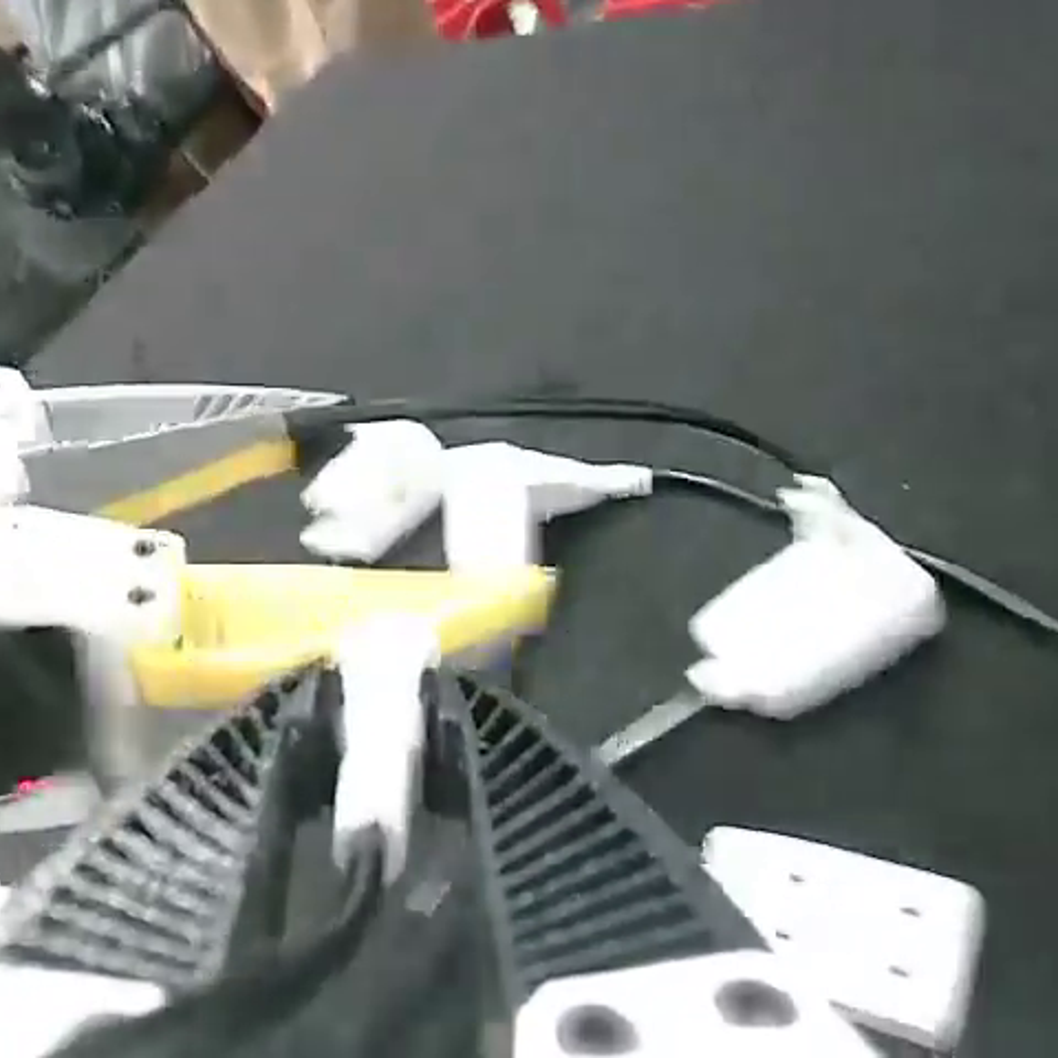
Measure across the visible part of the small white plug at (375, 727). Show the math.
Real size ≈ 2.7 cm
Endpoints: (361, 836), (391, 616)
Size in the image = sqrt((391 - 361)^2 + (836 - 616)^2) = 222 px
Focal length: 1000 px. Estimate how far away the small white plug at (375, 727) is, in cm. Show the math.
Distance = focal length * real size / size in the image = 1000 * 2.7 / 222 = 12.2 cm
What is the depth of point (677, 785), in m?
0.25
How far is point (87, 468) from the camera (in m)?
0.20
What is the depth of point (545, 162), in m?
0.43
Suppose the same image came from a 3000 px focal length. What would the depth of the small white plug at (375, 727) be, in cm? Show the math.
Distance = focal length * real size / size in the image = 3000 * 2.7 / 222 = 36.5 cm
